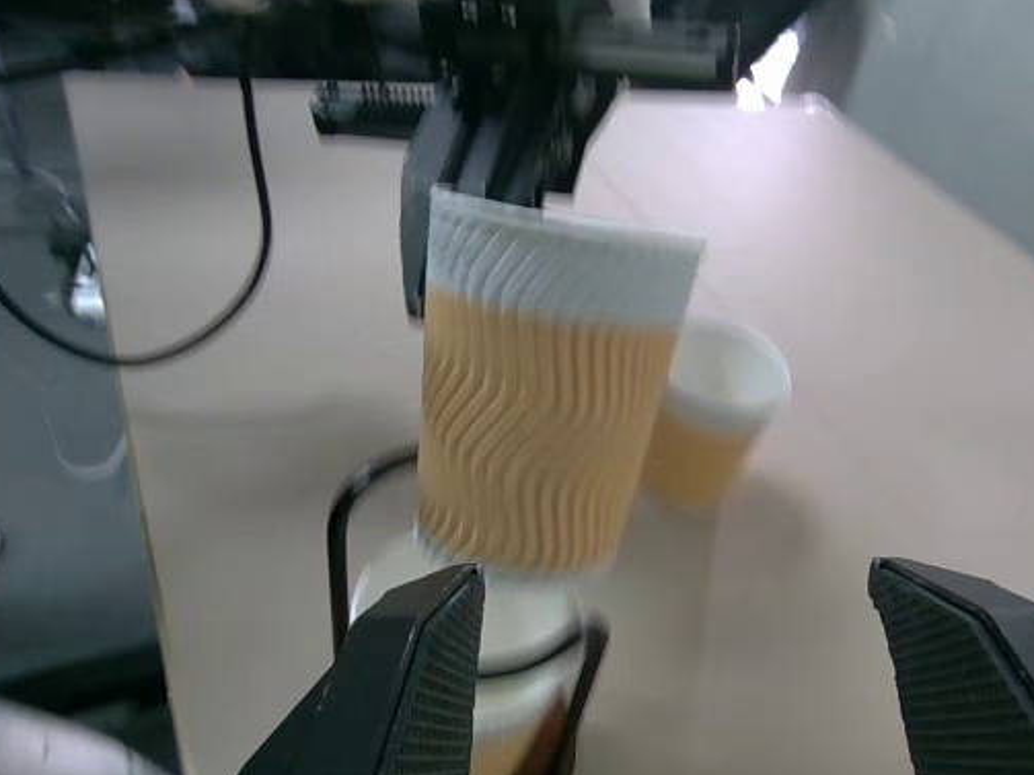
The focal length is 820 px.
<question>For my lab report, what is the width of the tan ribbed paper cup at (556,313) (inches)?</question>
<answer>2.2 inches</answer>
